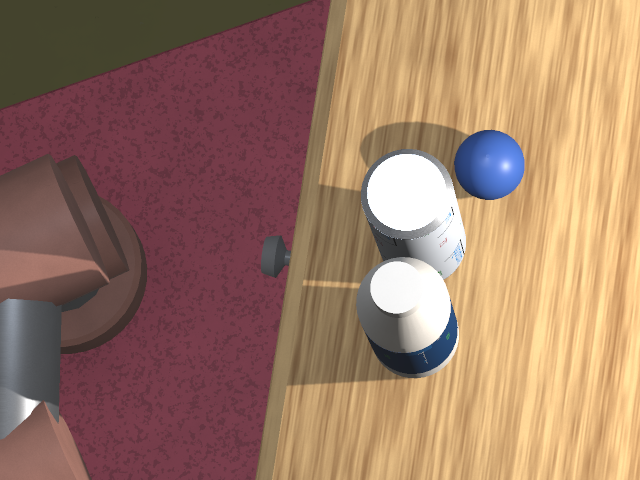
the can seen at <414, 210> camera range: 1.71 meters
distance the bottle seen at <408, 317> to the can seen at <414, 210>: 0.06 meters
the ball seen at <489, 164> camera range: 1.81 meters
